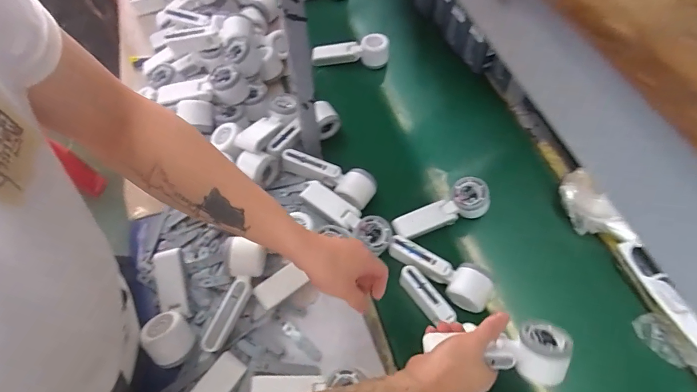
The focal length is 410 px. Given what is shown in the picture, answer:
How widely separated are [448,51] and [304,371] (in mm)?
726

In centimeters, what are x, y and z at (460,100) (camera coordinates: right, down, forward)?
(25.6, -21.7, 93.1)

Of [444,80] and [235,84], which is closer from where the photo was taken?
[235,84]

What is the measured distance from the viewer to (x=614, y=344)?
2.426ft

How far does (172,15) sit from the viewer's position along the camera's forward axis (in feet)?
2.775

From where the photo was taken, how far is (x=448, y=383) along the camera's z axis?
1.427 ft

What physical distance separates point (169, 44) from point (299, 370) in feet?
2.119

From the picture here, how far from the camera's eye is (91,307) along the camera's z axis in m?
0.374

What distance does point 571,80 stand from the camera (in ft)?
0.386

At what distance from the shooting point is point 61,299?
317 millimetres

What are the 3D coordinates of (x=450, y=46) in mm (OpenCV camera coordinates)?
(224, -330, 899)

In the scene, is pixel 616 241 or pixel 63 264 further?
pixel 616 241

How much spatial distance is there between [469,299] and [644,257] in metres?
0.290

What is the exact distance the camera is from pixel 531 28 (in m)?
0.129

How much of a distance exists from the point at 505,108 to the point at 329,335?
571 mm

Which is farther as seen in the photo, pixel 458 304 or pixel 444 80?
pixel 444 80

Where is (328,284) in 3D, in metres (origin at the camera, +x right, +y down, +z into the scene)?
(-0.023, 0.100, 0.463)

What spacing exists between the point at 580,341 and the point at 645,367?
10.3cm

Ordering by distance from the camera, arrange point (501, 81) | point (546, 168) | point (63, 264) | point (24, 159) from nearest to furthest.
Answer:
1. point (24, 159)
2. point (63, 264)
3. point (546, 168)
4. point (501, 81)

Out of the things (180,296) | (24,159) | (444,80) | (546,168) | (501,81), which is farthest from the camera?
(444,80)

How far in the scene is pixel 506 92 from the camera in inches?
32.30

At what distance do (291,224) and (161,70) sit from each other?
51.8 cm

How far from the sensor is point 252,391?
1.759ft
